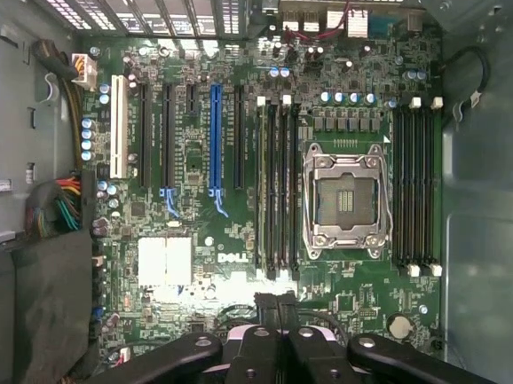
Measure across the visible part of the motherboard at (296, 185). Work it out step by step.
True size ≈ 30.5 cm
Endpoints: (98, 187), (439, 185)
Size in the image = √((439 − 98)² + (187 − 185)²) = 341 px
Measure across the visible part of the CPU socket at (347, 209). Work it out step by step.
True size ≈ 8.3 cm
Endpoints: (347, 154), (347, 247)
Size in the image = 247 − 154 = 93 px
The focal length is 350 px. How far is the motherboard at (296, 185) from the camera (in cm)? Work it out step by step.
Distance from the camera = focal length × true size ÷ size in the image = 350 × 30.5 ÷ 341 = 31.3 cm
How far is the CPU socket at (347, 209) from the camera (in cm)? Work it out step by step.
Distance from the camera = focal length × true size ÷ size in the image = 350 × 8.3 ÷ 93 = 31.2 cm
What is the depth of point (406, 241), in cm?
31.8
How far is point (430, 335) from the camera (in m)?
0.322
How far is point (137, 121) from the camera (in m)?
0.307
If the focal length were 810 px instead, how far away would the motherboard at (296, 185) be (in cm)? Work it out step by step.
Distance from the camera = focal length × true size ÷ size in the image = 810 × 30.5 ÷ 341 = 72.4 cm
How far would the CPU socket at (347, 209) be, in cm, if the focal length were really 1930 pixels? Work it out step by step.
Distance from the camera = focal length × true size ÷ size in the image = 1930 × 8.3 ÷ 93 = 172.2 cm
